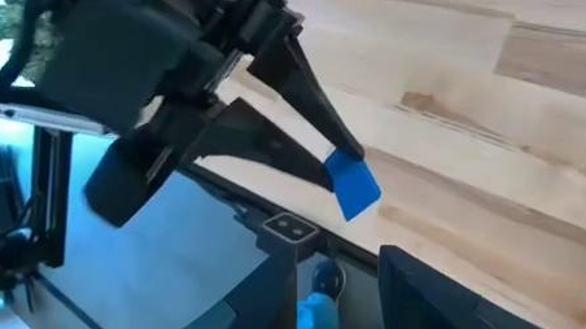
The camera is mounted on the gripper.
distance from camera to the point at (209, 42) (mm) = 183
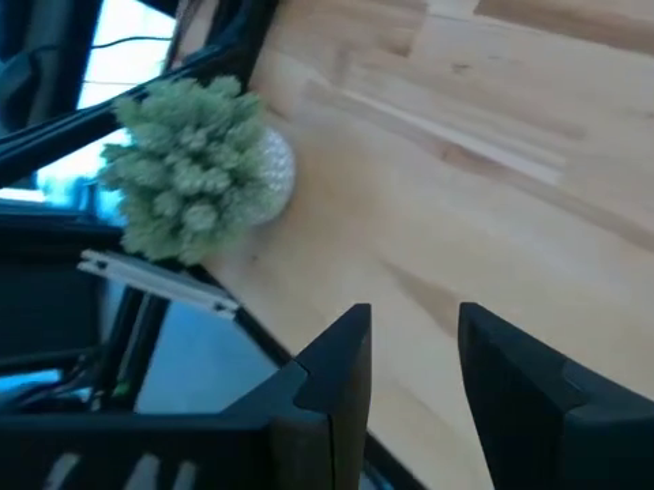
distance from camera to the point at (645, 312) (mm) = 226
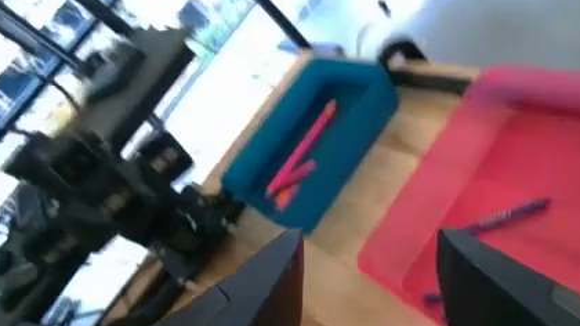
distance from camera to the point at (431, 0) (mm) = 2402
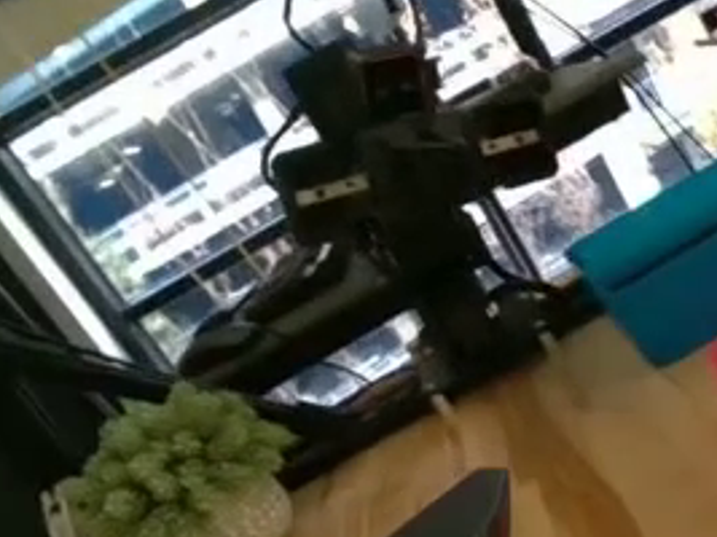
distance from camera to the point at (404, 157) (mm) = 585
